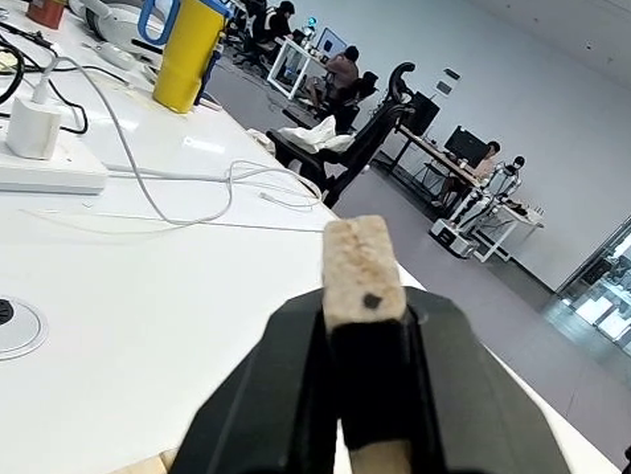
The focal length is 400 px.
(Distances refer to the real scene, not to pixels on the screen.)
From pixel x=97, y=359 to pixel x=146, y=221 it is 20.5 centimetres.
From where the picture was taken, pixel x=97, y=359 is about 29.9 centimetres away.
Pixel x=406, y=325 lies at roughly 6.8 centimetres from the camera.
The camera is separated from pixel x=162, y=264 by 42.4 centimetres.
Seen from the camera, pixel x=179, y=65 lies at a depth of 79.2 centimetres.
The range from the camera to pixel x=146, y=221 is 47.3 centimetres.
